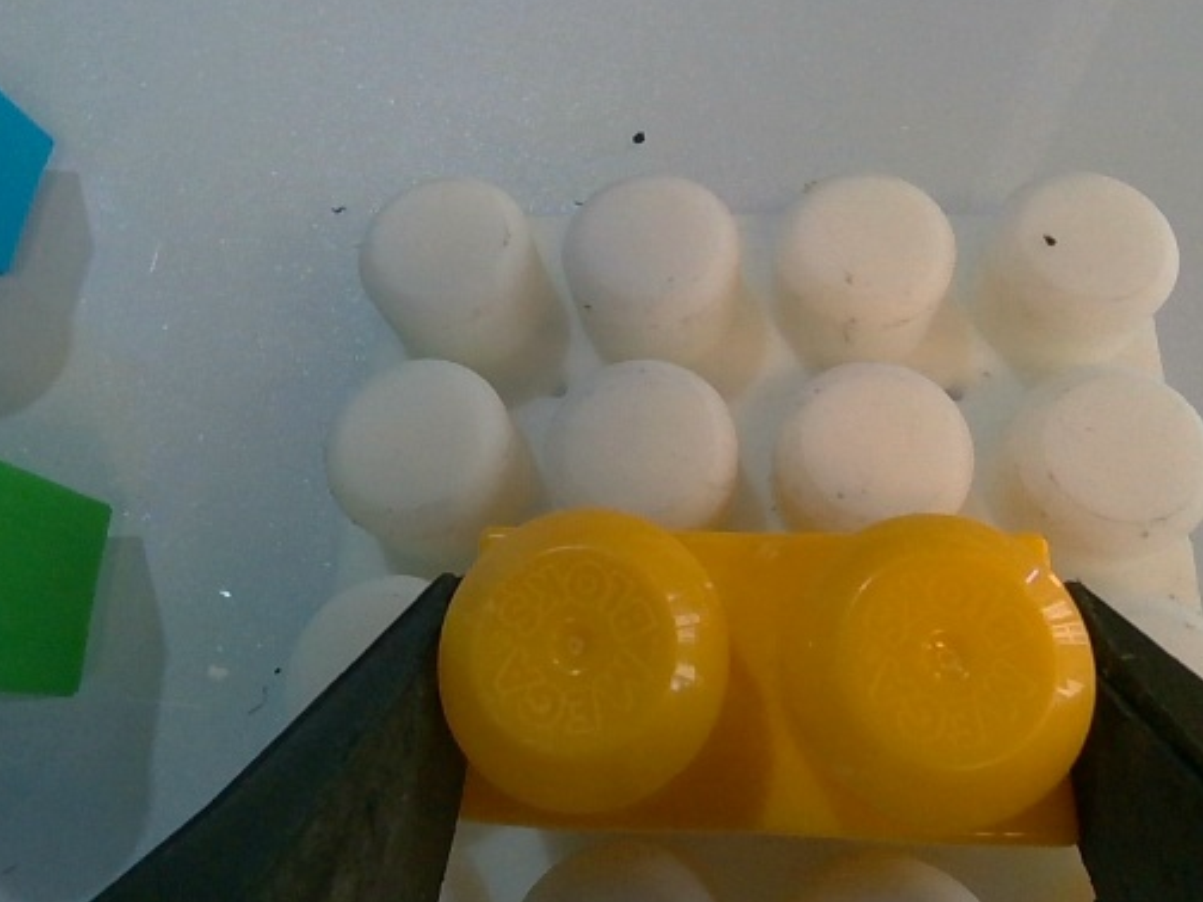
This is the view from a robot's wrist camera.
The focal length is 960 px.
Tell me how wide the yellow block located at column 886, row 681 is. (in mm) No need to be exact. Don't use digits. twenty-seven millimetres
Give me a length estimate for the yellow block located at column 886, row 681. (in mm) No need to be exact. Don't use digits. fifty-five millimetres
